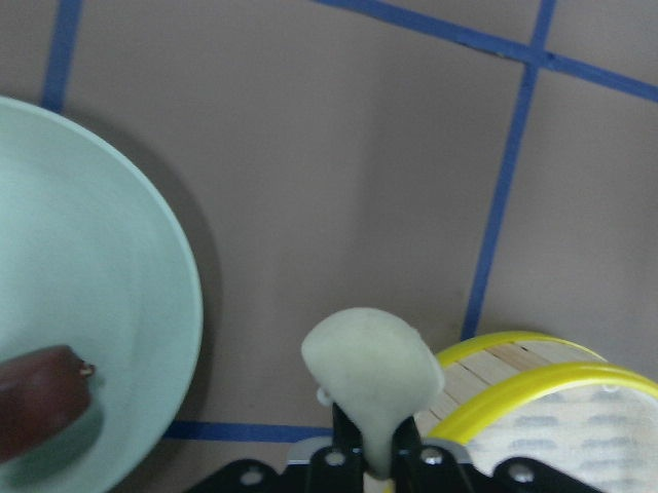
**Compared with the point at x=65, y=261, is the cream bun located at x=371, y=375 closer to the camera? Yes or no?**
yes

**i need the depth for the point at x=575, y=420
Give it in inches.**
10.9 in, roughly.

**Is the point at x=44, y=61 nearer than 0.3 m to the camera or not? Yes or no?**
yes

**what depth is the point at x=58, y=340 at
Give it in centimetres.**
Looks like 22.8 cm.

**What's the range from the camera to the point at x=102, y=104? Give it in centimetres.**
The point at x=102, y=104 sits about 22.5 cm away.

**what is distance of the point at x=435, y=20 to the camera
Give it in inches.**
10.3 in from the camera.

